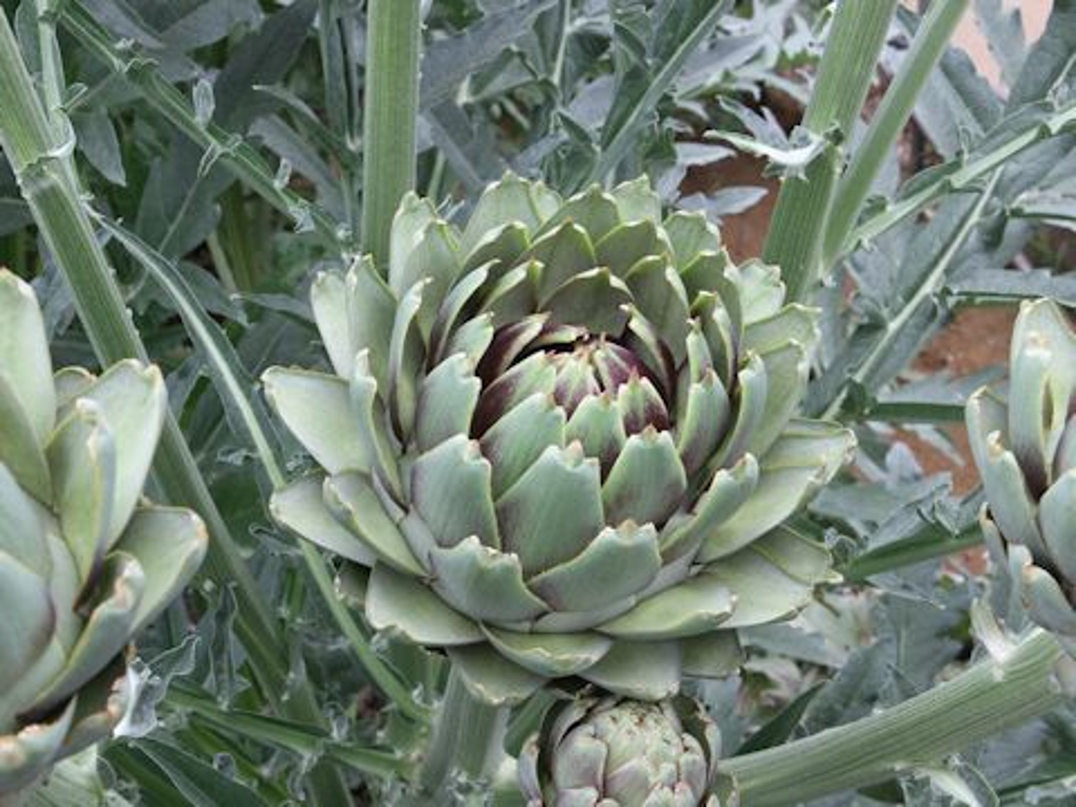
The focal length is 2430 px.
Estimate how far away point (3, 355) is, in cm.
45.6
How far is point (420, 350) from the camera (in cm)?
52.5
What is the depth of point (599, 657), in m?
0.508
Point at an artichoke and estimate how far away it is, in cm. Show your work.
Pixel: (561, 440)
Endpoints: (274, 368), (826, 552)
Apparent span = sqrt((826 - 274)^2 + (552 - 368)^2) = 582 px
Physical span ≈ 12.3 cm
Depth = focal length * physical span / apparent span = 2430 * 12.3 / 582 = 51.4 cm
